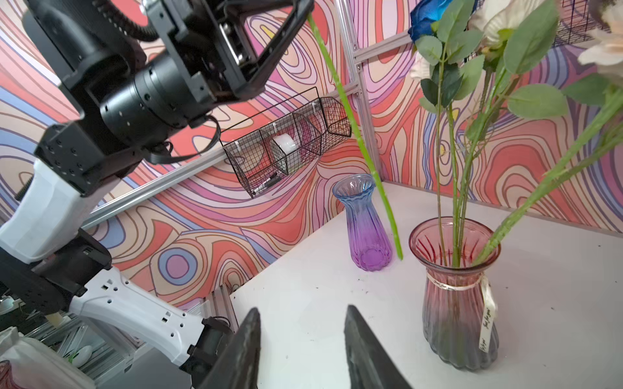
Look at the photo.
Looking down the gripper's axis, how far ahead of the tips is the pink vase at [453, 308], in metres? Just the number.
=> 0.136
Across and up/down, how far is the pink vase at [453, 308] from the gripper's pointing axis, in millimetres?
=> right: 215; down: 179
